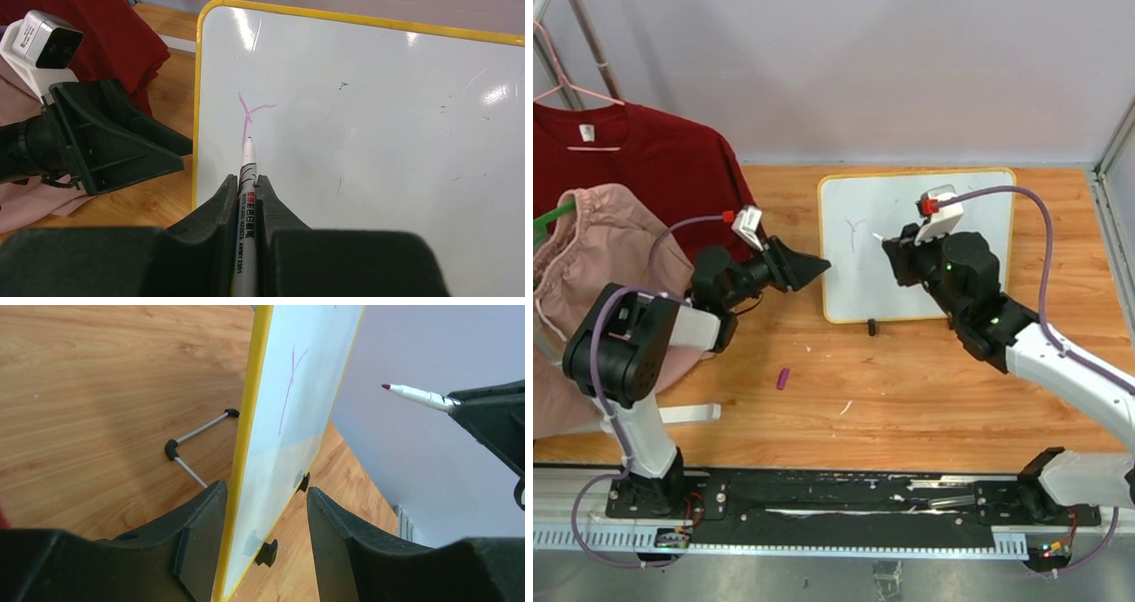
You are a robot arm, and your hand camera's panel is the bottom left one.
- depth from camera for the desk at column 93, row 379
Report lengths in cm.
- About 27 cm.
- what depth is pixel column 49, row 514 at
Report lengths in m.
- About 0.19 m.
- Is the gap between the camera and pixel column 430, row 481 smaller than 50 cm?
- No.
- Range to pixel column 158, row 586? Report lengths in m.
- About 0.06 m.
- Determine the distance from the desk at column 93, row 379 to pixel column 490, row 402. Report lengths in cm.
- About 34 cm.
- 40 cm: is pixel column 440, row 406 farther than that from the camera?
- No.
